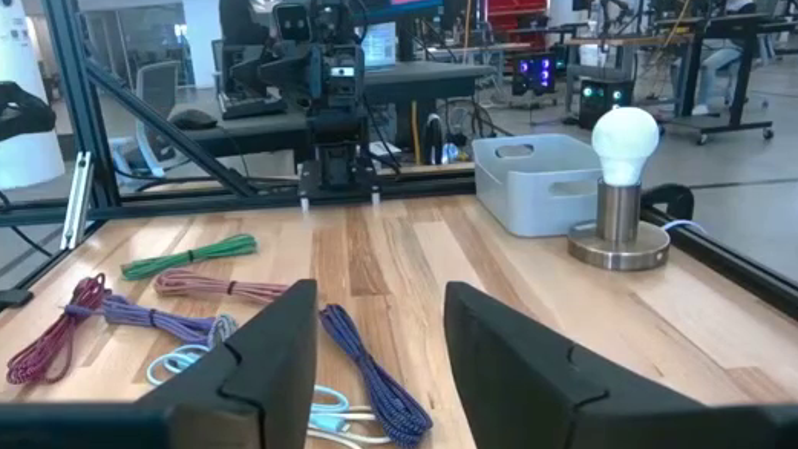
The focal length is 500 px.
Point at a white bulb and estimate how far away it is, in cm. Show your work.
Position in the image: (625, 131)
Edge pixels: (624, 108), (624, 186)
Size in pixels = 186 − 108 = 78 px
Real size ≈ 7.8 cm
Depth = focal length × real size / size in pixels = 500 × 7.8 / 78 = 50.0 cm
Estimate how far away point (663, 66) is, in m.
4.749
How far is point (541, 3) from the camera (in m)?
4.588
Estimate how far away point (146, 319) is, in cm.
45.9
